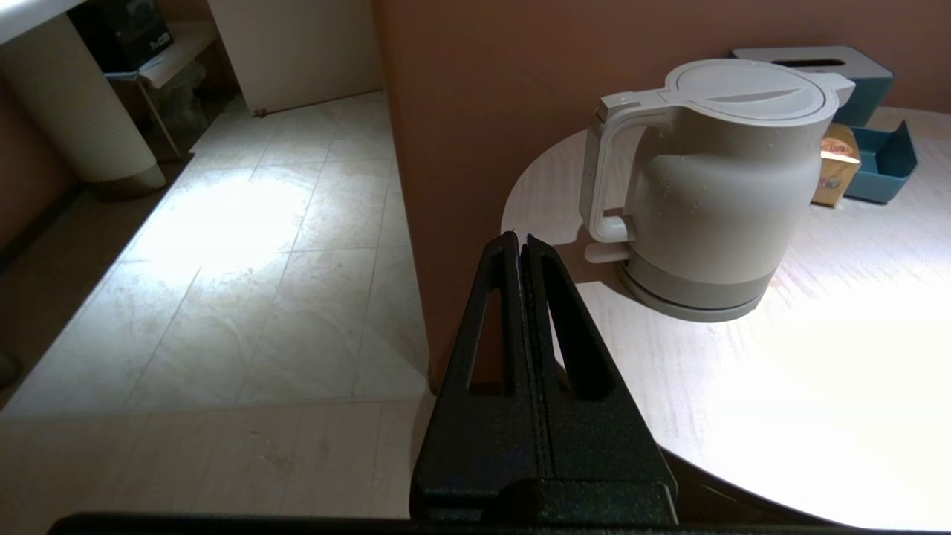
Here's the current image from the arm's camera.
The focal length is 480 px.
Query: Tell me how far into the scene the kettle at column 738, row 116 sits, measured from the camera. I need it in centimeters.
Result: 34.0 centimeters
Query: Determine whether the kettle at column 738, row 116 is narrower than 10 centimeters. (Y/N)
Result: N
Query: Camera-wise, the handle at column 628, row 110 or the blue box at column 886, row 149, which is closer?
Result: the handle
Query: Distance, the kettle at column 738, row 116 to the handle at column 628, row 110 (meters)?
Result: 0.075 meters
